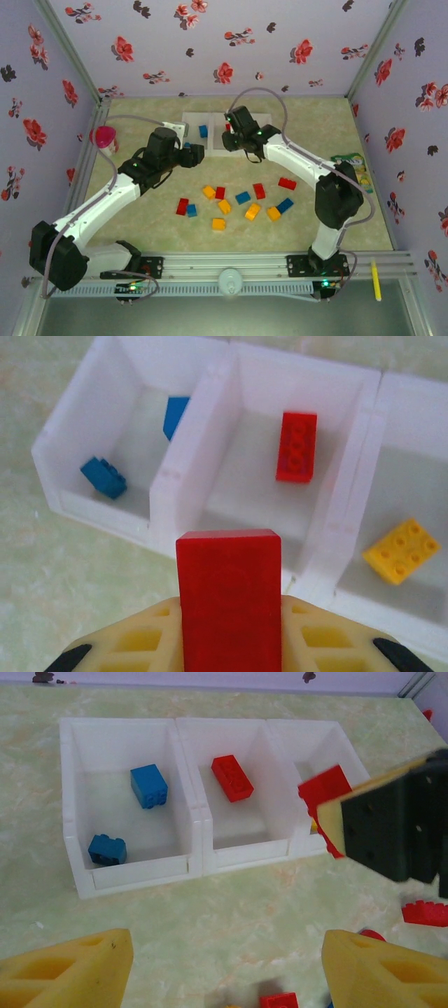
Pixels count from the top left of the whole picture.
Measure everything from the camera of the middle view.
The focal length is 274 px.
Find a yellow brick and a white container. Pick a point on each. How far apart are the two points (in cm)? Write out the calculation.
Yellow brick: pixel (401, 550), depth ≈ 21.6 cm
White container: pixel (183, 462), depth ≈ 19.9 cm
Gap in the image plane ≈ 18.4 cm
Depth gap = 21.6 - 19.9 = 1.7 cm
Total distance = √(gap in the image plane² + depth gap²) = √(18.4² + 1.7²) = 18.5 cm
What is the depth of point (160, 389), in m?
0.31
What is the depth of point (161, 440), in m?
0.29
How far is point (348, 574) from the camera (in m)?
0.23
